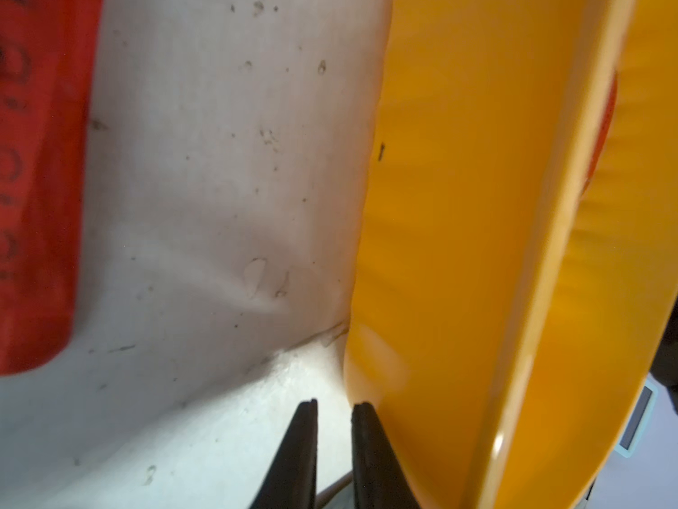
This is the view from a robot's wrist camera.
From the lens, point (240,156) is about 8.2 centimeters away.
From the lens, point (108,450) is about 8.2 centimeters away.
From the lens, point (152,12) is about 6.4 centimeters away.
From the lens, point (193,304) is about 8.5 centimeters away.
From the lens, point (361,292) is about 10.6 centimeters away.
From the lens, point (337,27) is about 8.7 centimeters away.
